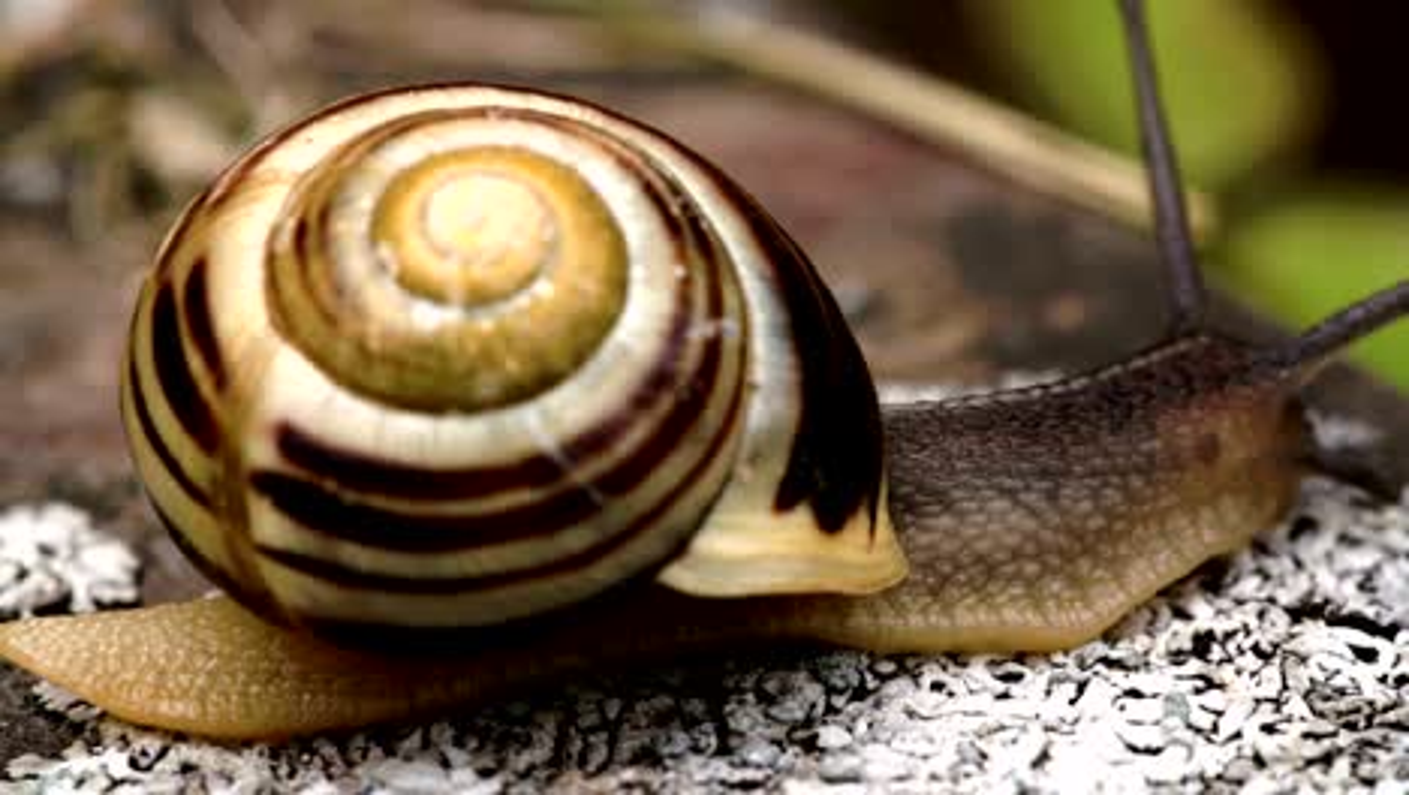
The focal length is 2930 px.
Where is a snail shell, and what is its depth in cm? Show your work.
Pixel: (498, 371)
Edge pixels: (136, 329), (877, 420)
Apparent span = sqrt((877 - 136)^2 + (420 - 329)^2) = 747 px
True span: about 2.1 cm
Distance = focal length * true span / apparent span = 2930 * 2.1 / 747 = 8.2 cm
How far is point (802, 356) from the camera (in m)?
0.085
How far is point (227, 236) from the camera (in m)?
0.084
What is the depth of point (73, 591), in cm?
9.8
